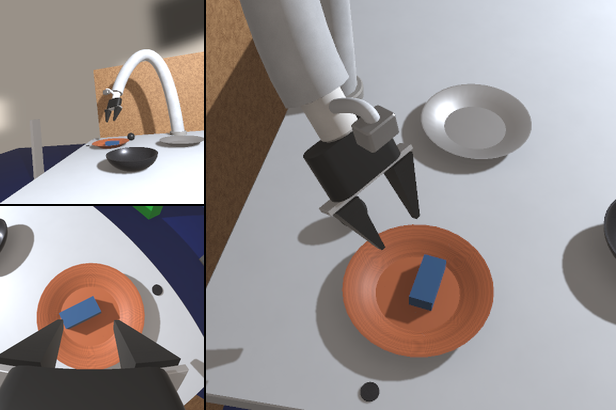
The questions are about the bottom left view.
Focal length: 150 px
Prompt: What's the distance from my viewpoint to the coin at (156,290) (mm)?
Response: 275 millimetres

Prompt: Camera-wise, the block at (80,312) or point (21,250), which is closer?
Response: the block at (80,312)

Prompt: From this vantage point, how far off is the plate at (98,330) (mm)?
Response: 261 millimetres

